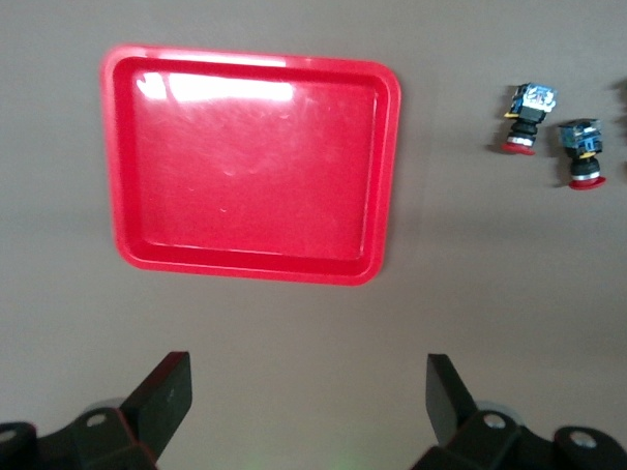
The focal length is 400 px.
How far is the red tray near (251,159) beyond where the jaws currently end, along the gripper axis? 33.6 cm forward.
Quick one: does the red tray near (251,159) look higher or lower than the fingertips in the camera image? The red tray near (251,159) is higher in the camera image.
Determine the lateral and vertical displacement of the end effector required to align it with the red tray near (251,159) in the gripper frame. It's 9.1 cm left and 11.4 cm up in the gripper's frame.
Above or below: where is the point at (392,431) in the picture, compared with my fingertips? The point at (392,431) appears below the fingertips in the picture.
